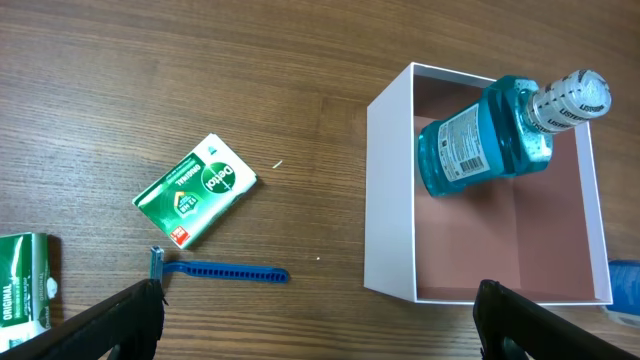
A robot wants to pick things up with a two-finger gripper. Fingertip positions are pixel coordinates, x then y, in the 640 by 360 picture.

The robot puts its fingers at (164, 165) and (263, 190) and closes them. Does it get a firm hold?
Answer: Yes

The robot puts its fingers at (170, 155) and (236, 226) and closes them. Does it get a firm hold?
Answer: Yes

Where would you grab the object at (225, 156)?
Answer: [[170, 162], [232, 224]]

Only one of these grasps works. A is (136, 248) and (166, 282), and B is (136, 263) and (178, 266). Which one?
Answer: B

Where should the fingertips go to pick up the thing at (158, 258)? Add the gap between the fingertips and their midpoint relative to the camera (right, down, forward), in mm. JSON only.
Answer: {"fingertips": [[144, 242], [171, 278]], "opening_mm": 38, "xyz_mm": [-136, 67, 271]}

